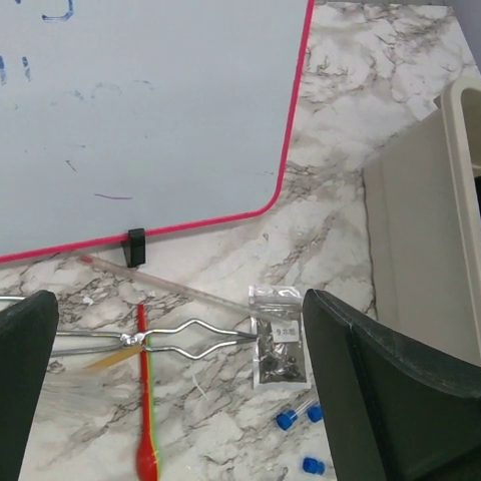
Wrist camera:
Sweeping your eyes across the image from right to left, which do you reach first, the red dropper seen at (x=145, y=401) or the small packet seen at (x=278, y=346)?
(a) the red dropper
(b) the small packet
b
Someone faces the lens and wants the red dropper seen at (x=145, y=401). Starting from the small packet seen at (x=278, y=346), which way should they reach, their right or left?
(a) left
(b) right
b
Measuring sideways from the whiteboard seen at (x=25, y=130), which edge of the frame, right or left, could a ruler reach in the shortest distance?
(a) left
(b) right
a
